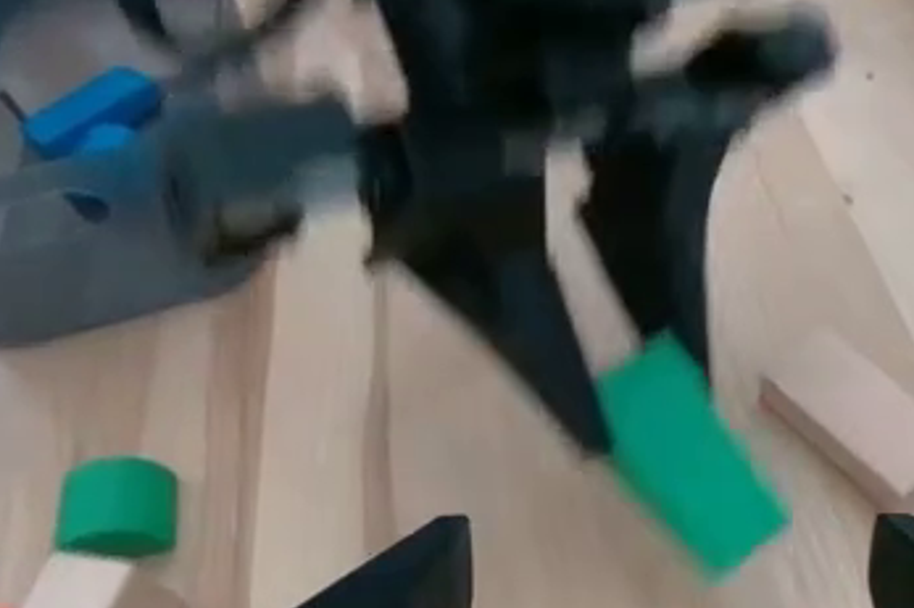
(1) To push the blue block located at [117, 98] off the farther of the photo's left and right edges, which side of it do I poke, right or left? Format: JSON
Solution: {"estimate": "left"}
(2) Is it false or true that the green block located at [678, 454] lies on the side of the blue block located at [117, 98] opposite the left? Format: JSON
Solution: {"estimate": "true"}
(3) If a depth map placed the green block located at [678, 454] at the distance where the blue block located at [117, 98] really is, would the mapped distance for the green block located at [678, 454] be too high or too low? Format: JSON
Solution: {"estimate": "too high"}
